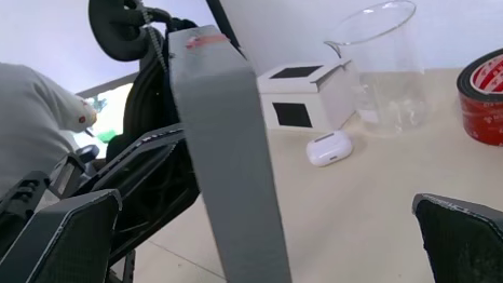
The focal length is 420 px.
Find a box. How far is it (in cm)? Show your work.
Location: (308, 94)
Endpoints: (306, 63), (308, 128)
Size in the image = sqrt((308 - 306)^2 + (128 - 63)^2) = 65 px
True size: about 9.0 cm
Distance from the camera = focal length * true size / size in the image = 420 * 9.0 / 65 = 58.2 cm
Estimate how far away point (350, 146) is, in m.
0.508
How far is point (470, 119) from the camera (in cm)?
42.1
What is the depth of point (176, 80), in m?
0.077
